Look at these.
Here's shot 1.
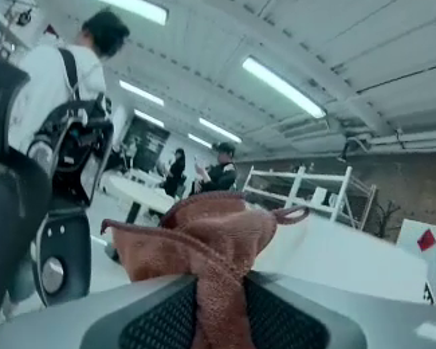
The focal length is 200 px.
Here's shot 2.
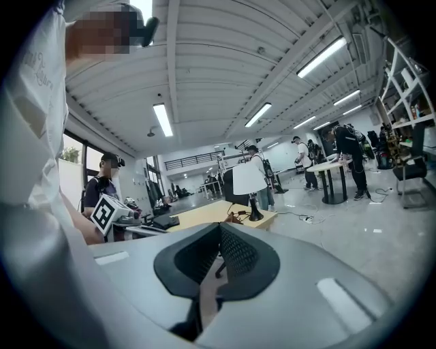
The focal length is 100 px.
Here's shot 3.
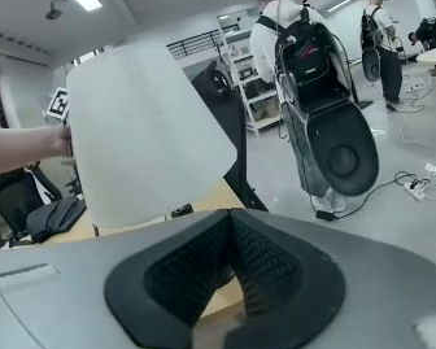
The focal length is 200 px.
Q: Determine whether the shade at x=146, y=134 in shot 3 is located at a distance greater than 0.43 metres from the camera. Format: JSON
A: {"value": false}
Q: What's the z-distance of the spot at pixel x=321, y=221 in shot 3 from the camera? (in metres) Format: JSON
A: {"value_m": 1.31}
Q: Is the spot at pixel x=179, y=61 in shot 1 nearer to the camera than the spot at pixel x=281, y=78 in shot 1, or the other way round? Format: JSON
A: {"value": "spot at pixel x=281, y=78 in shot 1"}
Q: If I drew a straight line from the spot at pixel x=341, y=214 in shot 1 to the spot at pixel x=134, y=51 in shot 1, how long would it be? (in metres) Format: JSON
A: {"value_m": 4.33}
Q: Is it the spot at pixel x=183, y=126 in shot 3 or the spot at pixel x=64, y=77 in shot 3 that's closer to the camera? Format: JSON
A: {"value": "spot at pixel x=183, y=126 in shot 3"}
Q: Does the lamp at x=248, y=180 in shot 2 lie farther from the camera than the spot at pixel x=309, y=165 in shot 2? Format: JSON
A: {"value": false}
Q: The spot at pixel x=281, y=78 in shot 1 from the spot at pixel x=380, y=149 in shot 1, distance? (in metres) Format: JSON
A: {"value_m": 1.70}
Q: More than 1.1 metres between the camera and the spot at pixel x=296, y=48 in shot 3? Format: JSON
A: {"value": false}
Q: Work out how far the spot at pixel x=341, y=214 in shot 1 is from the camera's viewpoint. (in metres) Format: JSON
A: {"value_m": 2.27}
